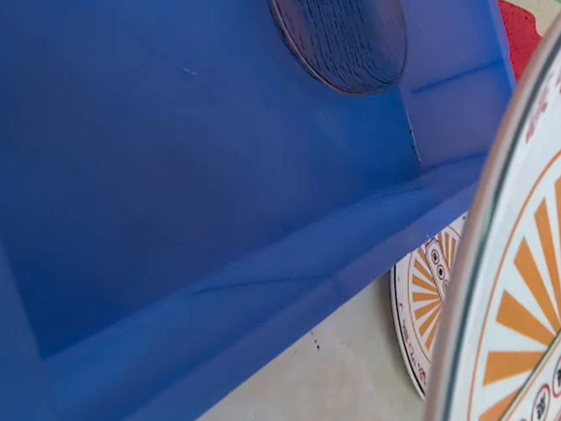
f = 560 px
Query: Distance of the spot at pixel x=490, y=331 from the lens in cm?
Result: ~11.2 centimetres
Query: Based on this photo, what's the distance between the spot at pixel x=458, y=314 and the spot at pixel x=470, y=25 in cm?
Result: ~36.0 centimetres
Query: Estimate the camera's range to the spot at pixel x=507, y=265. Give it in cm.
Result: ~11.5 centimetres
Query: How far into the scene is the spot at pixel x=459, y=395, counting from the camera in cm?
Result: ~8.0 centimetres
